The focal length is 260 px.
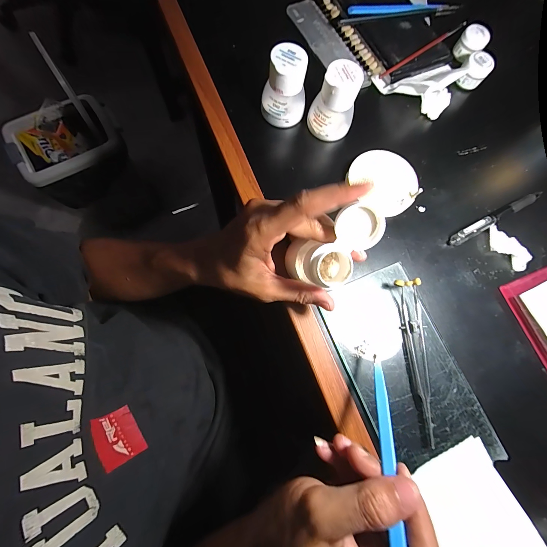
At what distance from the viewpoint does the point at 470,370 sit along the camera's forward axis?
256 millimetres

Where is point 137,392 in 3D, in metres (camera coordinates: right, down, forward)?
(-0.149, 0.131, 0.288)

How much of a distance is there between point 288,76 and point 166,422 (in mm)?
390

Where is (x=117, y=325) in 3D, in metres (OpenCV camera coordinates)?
(-0.193, 0.064, 0.324)

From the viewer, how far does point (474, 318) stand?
10.70 inches

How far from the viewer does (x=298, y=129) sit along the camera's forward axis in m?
0.32

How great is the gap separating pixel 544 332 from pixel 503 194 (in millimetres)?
161

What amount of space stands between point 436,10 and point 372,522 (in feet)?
1.81

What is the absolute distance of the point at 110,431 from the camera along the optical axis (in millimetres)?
256

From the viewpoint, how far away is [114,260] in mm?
308

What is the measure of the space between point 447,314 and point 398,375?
0.09 m

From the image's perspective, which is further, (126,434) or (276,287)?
(126,434)

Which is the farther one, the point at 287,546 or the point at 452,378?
the point at 452,378

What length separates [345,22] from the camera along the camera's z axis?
32.9 cm

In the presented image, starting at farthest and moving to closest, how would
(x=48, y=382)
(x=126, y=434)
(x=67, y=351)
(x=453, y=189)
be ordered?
1. (x=453, y=189)
2. (x=126, y=434)
3. (x=67, y=351)
4. (x=48, y=382)

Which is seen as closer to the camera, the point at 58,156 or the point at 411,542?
the point at 411,542

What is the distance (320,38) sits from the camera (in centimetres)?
33.5

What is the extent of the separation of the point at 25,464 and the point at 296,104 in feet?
1.26

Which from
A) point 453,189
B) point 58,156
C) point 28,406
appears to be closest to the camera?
point 28,406

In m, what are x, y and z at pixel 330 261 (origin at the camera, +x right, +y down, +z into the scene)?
(0.052, -0.011, 0.240)

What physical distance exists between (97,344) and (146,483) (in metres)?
0.15

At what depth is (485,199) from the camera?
0.31m

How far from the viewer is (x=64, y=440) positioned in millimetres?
199
